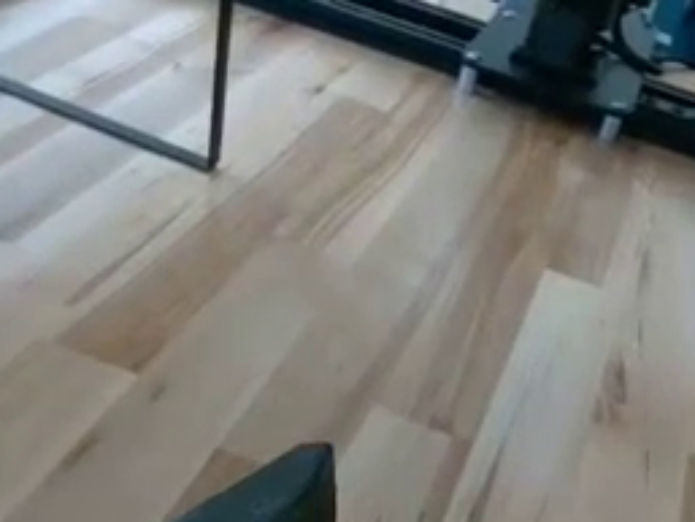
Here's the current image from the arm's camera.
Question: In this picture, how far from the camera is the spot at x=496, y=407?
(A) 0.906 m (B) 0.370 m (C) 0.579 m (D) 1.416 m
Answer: (B)

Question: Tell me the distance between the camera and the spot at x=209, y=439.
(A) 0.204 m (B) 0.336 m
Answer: (B)

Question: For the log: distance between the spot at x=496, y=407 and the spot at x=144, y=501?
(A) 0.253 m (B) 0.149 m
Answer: (B)

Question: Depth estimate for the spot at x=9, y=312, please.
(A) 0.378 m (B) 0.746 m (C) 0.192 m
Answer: (A)

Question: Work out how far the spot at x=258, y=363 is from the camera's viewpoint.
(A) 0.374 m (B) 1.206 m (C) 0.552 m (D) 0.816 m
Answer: (A)

